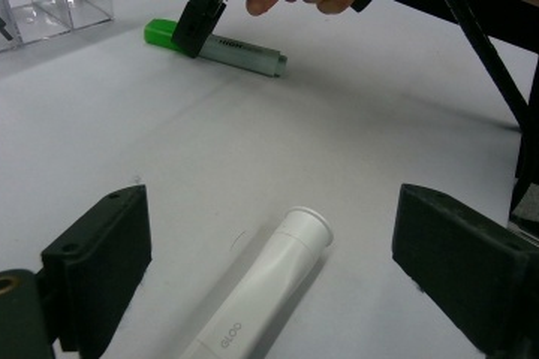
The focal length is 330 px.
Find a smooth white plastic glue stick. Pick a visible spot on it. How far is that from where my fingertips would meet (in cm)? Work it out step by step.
Where the fingertips would meet: at (274, 201), depth ~ 11.4 cm
Smooth white plastic glue stick: at (226, 340), depth ~ 11.9 cm
Ahead = object depth - fingertip depth = 11.9 - 11.4 = 0.5 cm
Right of the fingertips ~ -1.7 cm
Down from the fingertips ~ 5.2 cm
Distance = sqrt(ahead**2 + right**2 + down**2) = sqrt(0.5**2 + (-1.7)**2 + 5.2**2) = 5.5 cm
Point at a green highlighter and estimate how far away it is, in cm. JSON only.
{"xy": [252, 57], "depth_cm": 26.6}
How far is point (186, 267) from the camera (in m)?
0.156
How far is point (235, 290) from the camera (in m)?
0.133
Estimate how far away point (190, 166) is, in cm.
19.6
